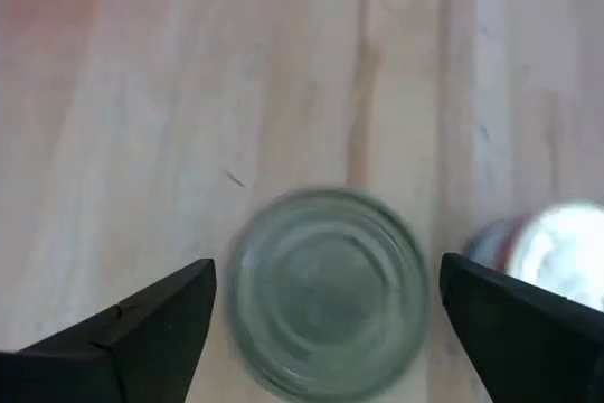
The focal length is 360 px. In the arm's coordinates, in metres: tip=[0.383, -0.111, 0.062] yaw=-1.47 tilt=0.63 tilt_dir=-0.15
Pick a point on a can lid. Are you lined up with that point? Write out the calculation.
Can lid: at (578, 255)
Spot straight below the gripper: (312, 273)
Gap right in the picture ~ 0.112 m
Gap up in the picture ~ 0.008 m
Picture right, in the arm's axes = (cos(yaw), sin(yaw)) = (cos(-1.47), sin(-1.47)) = (0.101, -0.995)
Picture up, in the arm's axes = (-sin(yaw), cos(yaw)) = (0.995, 0.101)
Move = gap right * picture right + gap up * picture up = 0.112 * (0.101, -0.995) + 0.008 * (0.995, 0.101) = (0.019, -0.111) m
New position = tip + move = (0.383, -0.111) + (0.019, -0.111) = (0.402, -0.222) m
Length of the move = sqrt(0.019**2 + (-0.111)**2) = 0.113 m
Lined up (within 0.02 m)? 0.113 >= 0.02, so no
